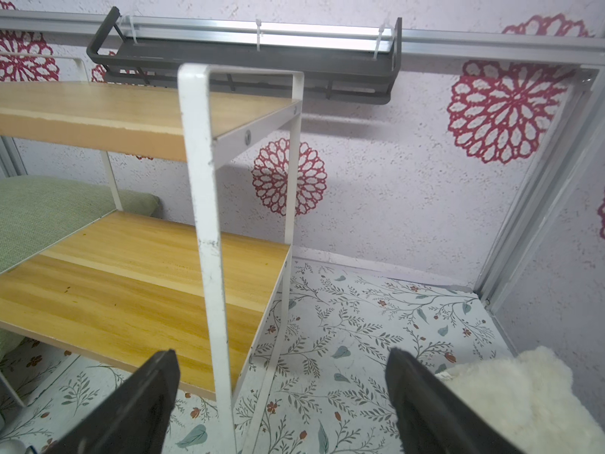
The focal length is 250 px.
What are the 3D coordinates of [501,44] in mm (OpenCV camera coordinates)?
(292, -251, 395)

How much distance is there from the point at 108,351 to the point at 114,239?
175 millimetres

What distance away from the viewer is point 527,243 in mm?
511

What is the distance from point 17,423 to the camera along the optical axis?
0.279 metres

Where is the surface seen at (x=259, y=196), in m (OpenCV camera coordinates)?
(-0.104, -0.068, 0.596)

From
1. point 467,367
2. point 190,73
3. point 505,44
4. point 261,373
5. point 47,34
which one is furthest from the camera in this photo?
point 47,34

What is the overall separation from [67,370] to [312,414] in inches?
13.58

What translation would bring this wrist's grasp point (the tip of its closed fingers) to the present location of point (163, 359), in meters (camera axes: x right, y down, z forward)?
(-0.042, -0.005, -0.008)

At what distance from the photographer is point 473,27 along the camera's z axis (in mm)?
414

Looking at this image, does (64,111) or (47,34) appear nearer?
(64,111)

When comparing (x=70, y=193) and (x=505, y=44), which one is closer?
(x=505, y=44)

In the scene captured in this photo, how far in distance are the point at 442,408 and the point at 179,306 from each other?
0.238 m

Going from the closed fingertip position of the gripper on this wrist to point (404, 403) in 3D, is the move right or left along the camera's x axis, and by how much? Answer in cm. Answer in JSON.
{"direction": "right", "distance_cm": 4.2}

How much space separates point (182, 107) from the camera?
90mm

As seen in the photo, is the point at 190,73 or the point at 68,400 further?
the point at 68,400

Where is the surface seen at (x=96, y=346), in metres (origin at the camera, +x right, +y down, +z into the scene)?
(-0.173, 0.094, 0.201)

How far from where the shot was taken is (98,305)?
0.764 feet

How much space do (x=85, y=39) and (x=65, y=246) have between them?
446 millimetres

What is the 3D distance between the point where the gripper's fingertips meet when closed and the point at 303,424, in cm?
28.9

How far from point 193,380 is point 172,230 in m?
0.222

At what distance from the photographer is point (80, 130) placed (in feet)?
0.357

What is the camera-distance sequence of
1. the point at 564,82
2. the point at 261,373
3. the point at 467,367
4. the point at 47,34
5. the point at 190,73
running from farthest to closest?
the point at 47,34 > the point at 564,82 > the point at 261,373 > the point at 467,367 > the point at 190,73

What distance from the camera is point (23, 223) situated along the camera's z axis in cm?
37.3

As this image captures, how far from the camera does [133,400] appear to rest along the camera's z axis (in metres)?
0.069

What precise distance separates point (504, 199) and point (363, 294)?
327mm

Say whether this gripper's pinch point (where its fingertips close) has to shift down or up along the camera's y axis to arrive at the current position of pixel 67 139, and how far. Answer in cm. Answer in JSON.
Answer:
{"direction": "up", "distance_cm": 8.8}

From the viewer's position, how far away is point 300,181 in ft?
1.852
